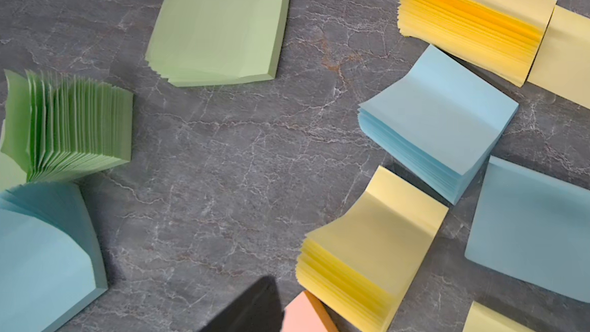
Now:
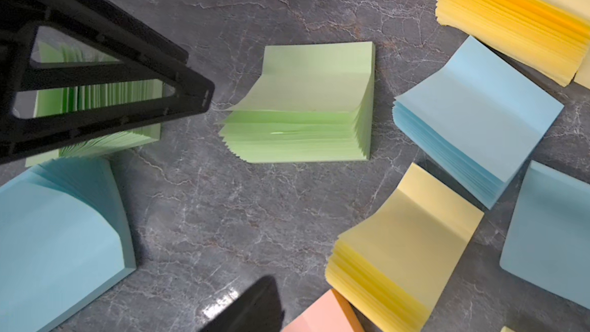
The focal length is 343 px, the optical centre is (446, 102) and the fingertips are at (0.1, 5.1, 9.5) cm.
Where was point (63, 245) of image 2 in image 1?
[31, 270]
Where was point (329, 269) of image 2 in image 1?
[302, 271]
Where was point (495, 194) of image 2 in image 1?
[459, 190]
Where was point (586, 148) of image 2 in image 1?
[541, 141]
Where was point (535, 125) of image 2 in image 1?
[493, 124]
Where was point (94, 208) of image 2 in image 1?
[63, 231]
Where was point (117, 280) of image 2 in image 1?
[87, 301]
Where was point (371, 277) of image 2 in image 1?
[344, 275]
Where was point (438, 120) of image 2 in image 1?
[403, 124]
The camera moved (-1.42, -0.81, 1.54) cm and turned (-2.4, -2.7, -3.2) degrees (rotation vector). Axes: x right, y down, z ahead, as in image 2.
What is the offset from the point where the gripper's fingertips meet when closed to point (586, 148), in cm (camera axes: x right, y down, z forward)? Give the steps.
Same point in image 1: (541, 141)
Lens distortion: small
Without the rotation = (541, 141) rotated by (2.4, 2.7, 3.2) degrees = (556, 133)
Parallax in x = 556 - 586 = -30 px
Pixels from centre = 556 - 446 = 110 px
Depth = (focal length · move right - pixels from centre · move ahead) / parallax = (343 · (-1.42) - 110 · 1.54) / (-30) = (-487.06 - 169.4) / (-30) = -656.46 / (-30) = 21.9 cm
Right of the camera ≈ 8.9 cm
Down from the camera ≈ 2.7 cm
Offset = (right, down, depth) - fingertips = (8.9, 2.7, 21.9) - (0.1, 5.1, 9.5) = (8.8, -2.4, 12.4) cm
If I closed now, would that point be between the fingertips? no
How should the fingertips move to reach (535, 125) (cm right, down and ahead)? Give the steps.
Same point in image 1: (493, 124)
Lens distortion: small
Without the rotation = (493, 124) rotated by (2.4, 2.7, 3.2) degrees = (509, 113)
Parallax in x = 509 - 535 = -26 px
Pixels from centre = 509 - 446 = 63 px
Depth = (focal length · move right - pixels from centre · move ahead) / parallax = (343 · (-1.42) - 63 · 1.54) / (-26) = (-487.06 - 97.02) / (-26) = -584.08 / (-26) = 22.5 cm
Right of the camera = (x - centre x) · depth / focal length = (535 - 446) · 22.5 / 343 = 5.8 cm
Down from the camera = (y - centre y) · depth / focal length = (125 - 102) · 22.5 / 343 = 1.5 cm
Offset = (right, down, depth) - fingertips = (5.8, 1.5, 22.5) - (0.1, 5.1, 9.5) = (5.7, -3.6, 13.0) cm
If I closed now, would that point be between the fingertips? no
